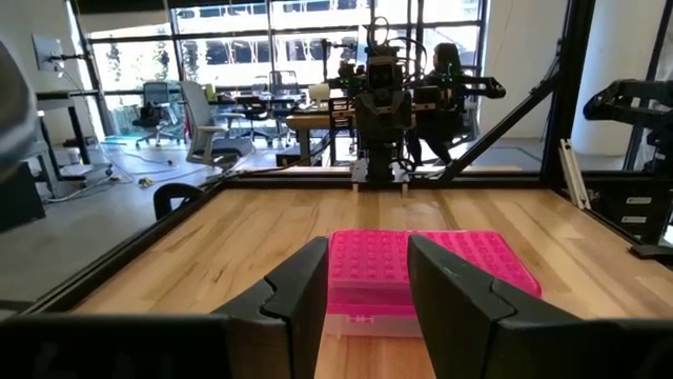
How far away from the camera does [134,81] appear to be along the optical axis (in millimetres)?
4503

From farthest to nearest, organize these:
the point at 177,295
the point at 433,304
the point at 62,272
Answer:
the point at 62,272 > the point at 177,295 > the point at 433,304

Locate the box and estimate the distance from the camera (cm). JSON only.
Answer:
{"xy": [370, 276], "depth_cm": 32.5}

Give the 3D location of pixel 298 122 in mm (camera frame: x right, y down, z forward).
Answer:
(-226, -390, 1893)

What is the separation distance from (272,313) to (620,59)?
441.5cm

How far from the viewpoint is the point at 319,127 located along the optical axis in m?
1.85

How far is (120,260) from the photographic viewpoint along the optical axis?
47.3 centimetres

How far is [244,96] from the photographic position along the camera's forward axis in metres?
3.99

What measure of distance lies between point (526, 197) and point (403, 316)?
0.50m

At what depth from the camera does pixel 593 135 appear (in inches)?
143.72

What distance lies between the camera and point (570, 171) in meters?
0.66

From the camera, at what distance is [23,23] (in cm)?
372.6

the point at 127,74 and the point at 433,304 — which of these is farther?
the point at 127,74

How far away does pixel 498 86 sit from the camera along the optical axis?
1721 mm

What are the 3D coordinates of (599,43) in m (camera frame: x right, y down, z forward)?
(2.679, -1.530, 3.455)

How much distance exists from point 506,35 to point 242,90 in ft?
10.71

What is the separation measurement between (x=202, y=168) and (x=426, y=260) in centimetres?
417.0

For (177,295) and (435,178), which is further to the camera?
(435,178)
